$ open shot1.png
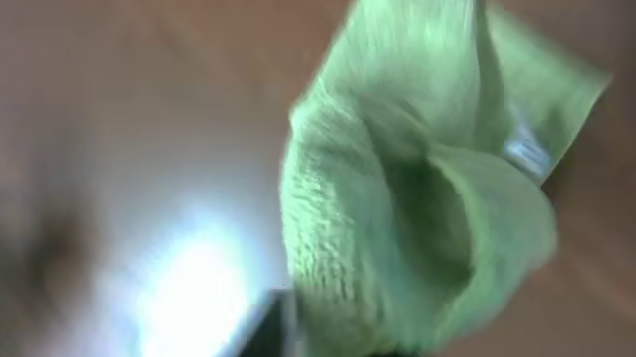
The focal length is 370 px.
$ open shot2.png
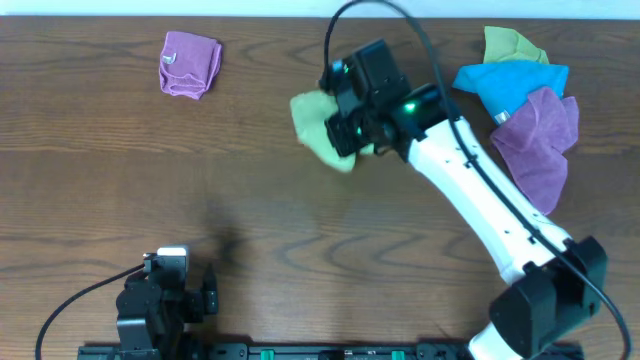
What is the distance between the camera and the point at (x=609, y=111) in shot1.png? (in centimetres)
about 25.2cm
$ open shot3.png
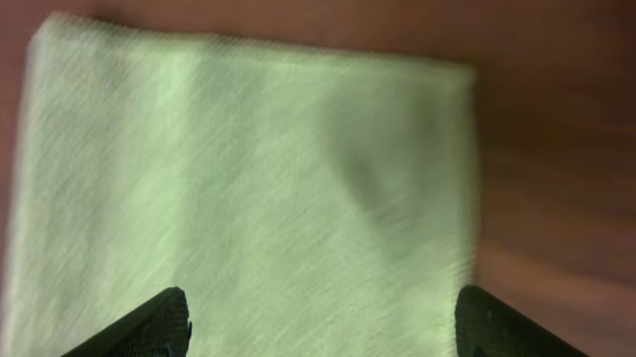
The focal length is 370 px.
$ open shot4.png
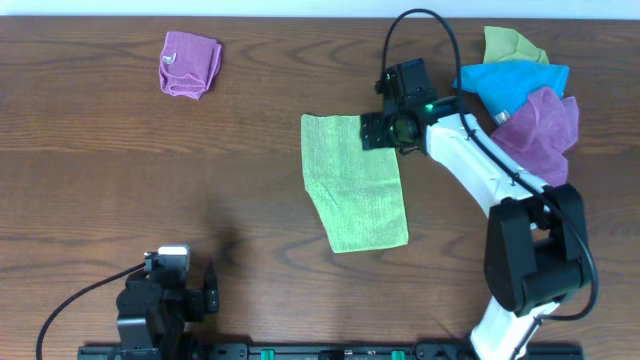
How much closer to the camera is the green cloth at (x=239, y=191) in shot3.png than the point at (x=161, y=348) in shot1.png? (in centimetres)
12.5cm
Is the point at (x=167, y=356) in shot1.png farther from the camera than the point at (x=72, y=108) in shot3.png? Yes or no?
yes
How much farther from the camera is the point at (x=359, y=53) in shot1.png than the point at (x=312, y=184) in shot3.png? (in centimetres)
11.2cm
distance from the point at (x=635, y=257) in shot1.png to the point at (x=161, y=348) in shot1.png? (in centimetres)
about 35.0cm
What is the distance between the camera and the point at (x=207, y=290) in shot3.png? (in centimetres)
about 17.5cm
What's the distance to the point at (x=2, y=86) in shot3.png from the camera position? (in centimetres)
about 19.1cm
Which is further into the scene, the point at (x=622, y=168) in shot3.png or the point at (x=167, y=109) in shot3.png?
the point at (x=167, y=109) in shot3.png
